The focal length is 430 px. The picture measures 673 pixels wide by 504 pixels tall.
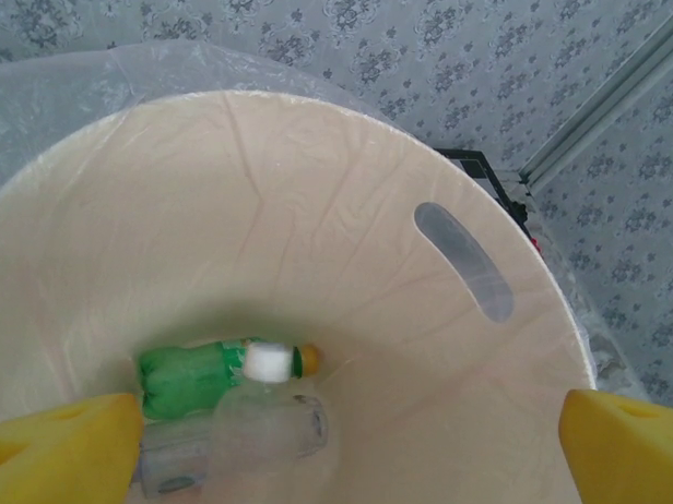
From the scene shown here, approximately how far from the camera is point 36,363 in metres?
0.204

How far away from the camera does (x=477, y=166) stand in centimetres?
70.6

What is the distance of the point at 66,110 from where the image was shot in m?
0.169

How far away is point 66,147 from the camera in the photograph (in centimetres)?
17.1

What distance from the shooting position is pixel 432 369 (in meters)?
0.307

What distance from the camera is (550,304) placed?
0.222m

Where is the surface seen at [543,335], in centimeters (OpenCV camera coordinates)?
(10.9, 4.4, 22.4)

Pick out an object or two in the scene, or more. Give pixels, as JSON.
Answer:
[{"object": "clear bottle", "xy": [266, 424]}]

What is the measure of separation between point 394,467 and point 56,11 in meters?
0.487

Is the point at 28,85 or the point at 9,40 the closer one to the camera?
the point at 28,85

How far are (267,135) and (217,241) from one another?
9.8 centimetres

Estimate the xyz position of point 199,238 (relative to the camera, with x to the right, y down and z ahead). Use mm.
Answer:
(-95, -9, 298)

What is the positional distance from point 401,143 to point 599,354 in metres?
0.556

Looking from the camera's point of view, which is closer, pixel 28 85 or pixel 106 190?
pixel 28 85

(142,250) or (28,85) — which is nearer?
(28,85)

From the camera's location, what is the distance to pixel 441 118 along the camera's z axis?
25.60 inches

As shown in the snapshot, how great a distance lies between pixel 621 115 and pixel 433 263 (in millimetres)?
615

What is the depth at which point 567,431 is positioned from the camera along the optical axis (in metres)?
0.090
